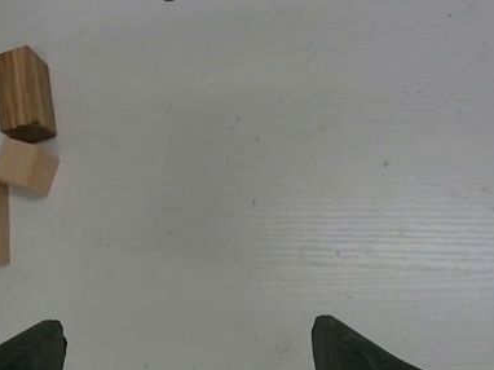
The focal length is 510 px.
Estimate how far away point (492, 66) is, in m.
0.319
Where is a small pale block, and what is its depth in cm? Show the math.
Position in the image: (26, 167)
Edges: (19, 185), (34, 145)
Span in the image = √((34 − 19)² + (185 − 145)²) = 43 px
True span ≈ 2.9 cm
Distance = focal length × true span / span in the image = 510 × 2.9 / 43 = 34.4 cm
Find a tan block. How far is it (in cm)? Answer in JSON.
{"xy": [20, 71], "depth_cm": 35.7}
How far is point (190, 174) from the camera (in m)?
0.352
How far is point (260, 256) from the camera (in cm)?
33.5
